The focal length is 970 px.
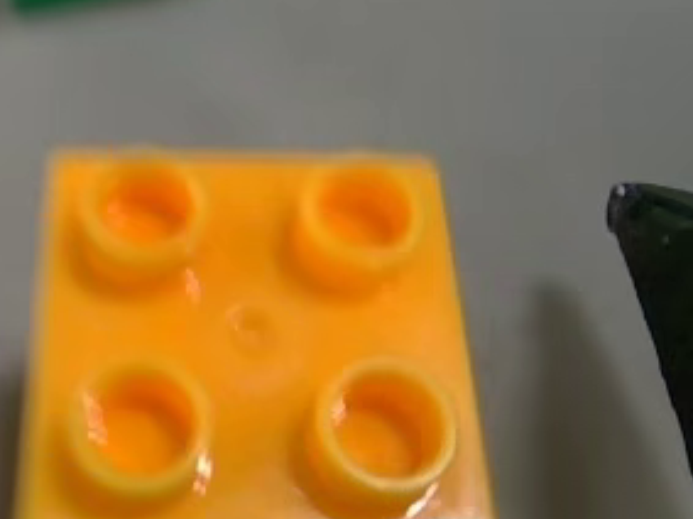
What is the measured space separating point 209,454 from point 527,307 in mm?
49

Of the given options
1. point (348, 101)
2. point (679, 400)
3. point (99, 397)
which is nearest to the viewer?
point (99, 397)

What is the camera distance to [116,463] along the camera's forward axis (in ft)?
0.232

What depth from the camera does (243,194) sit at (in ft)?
0.274

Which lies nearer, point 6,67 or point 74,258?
point 74,258

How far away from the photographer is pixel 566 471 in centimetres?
10.3

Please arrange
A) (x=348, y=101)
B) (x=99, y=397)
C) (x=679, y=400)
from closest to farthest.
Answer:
(x=99, y=397) → (x=679, y=400) → (x=348, y=101)

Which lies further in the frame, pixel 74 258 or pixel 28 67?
pixel 28 67

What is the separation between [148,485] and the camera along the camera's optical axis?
6.7 cm

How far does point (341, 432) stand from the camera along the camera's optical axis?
75 millimetres

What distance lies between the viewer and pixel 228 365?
7.6cm

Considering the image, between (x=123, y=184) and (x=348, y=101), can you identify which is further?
(x=348, y=101)

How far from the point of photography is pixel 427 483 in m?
0.072

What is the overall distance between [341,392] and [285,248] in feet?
0.047

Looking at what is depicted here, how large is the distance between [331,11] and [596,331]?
0.052 m

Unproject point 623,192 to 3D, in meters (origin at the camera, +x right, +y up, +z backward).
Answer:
(0.027, 0.007, -0.103)

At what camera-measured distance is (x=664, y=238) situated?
96 millimetres

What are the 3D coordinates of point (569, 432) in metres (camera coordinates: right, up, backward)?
(0.022, -0.017, -0.105)

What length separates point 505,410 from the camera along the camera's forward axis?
0.105m

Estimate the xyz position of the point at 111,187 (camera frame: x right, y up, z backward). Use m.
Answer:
(-0.020, 0.006, -0.079)

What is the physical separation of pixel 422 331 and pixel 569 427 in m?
0.032
